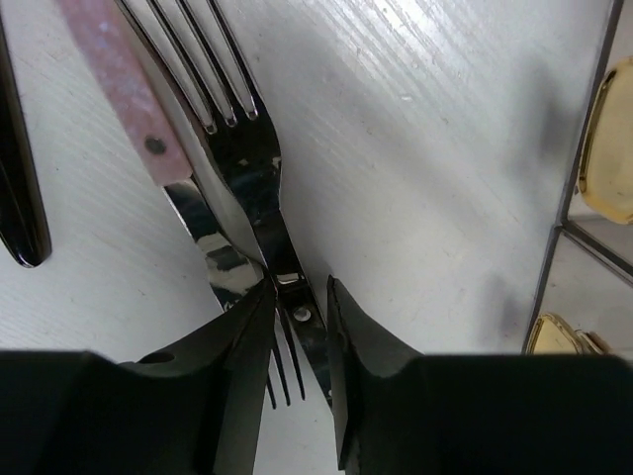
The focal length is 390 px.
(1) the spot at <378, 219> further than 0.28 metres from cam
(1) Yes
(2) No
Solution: (2)
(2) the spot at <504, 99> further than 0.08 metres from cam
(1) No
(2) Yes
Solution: (2)
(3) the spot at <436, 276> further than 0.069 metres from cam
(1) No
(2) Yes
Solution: (2)
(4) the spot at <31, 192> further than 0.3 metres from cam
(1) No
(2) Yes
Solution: (1)
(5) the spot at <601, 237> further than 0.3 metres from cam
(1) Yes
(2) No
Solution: (2)
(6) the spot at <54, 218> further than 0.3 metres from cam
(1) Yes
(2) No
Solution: (2)
